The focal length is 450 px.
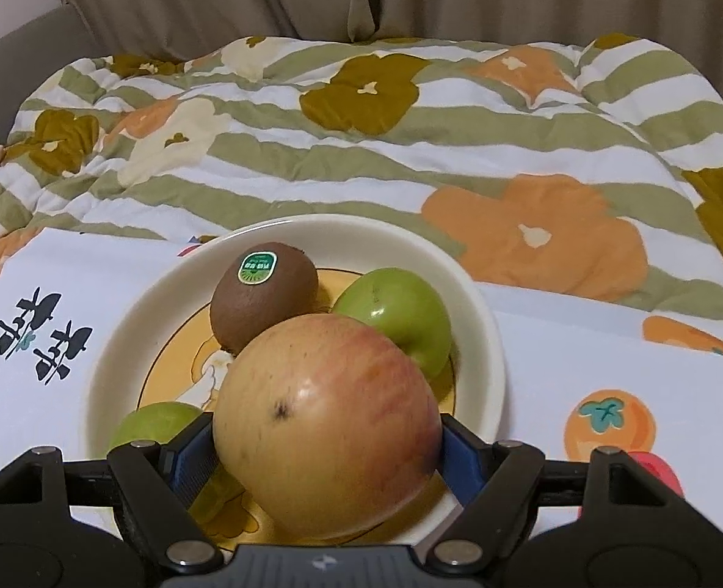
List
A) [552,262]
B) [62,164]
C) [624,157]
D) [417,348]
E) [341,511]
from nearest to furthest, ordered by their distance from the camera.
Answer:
1. [341,511]
2. [417,348]
3. [552,262]
4. [624,157]
5. [62,164]

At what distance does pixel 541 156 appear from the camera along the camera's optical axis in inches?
23.05

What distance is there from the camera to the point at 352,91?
0.805 m

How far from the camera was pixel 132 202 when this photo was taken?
742 millimetres

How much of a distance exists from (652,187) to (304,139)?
22.05 inches

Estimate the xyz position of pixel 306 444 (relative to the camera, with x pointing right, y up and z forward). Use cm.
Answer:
(-1.2, -3.3, 9.6)

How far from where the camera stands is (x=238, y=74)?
108.6cm

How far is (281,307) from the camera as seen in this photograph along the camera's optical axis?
0.214 metres

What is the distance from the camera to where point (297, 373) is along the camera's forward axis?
0.103m

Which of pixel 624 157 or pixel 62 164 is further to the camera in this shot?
pixel 62 164

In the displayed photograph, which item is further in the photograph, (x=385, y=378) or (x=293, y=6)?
(x=293, y=6)

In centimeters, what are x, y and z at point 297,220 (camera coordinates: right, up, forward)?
(-3.6, 4.2, 25.5)

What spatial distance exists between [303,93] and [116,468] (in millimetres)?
893

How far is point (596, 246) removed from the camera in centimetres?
47.4

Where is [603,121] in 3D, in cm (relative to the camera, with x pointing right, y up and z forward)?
(36.8, 26.0, 58.1)

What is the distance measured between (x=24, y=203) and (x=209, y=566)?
106.3 centimetres

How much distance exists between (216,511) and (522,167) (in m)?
0.574

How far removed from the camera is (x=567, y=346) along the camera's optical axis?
0.215 m

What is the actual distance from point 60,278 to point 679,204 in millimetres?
698

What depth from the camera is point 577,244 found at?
1.589ft

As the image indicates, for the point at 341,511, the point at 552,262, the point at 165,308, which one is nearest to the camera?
the point at 341,511

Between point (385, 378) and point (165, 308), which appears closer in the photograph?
point (385, 378)

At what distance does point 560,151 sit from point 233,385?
0.609 m
